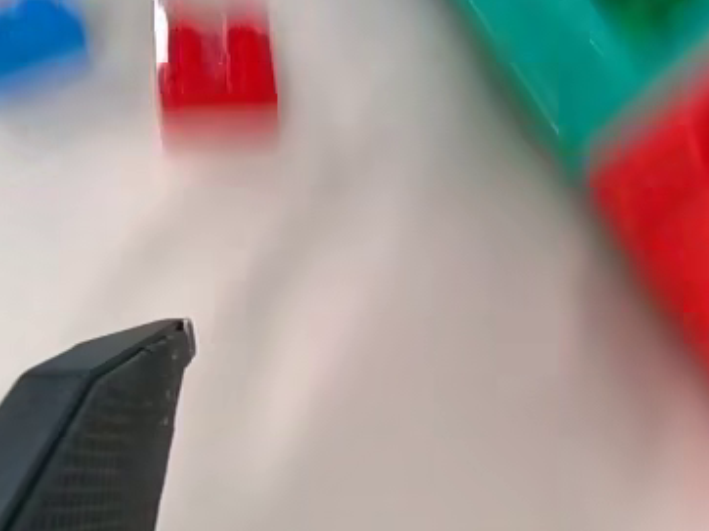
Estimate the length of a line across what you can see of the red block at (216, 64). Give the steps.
True size ≈ 3.2 cm
Endpoints: (157, 66), (273, 63)
Apparent size = √((273 - 157)² + (66 - 63)²) = 116 px
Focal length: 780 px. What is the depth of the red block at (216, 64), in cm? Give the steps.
Distance from the camera = focal length × true size / apparent size = 780 × 3.2 / 116 = 21.5 cm
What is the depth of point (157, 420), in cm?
8.9
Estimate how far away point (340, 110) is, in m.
0.237
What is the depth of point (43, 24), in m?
0.209
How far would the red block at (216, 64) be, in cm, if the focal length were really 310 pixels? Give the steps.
Distance from the camera = focal length × true size / apparent size = 310 × 3.2 / 116 = 8.6 cm
